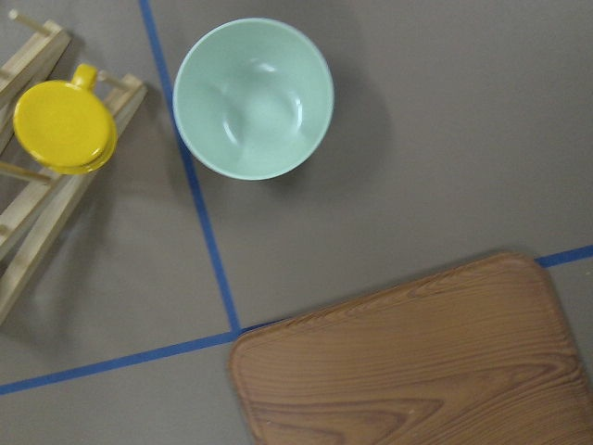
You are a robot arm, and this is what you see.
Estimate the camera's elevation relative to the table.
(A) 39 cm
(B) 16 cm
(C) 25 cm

A

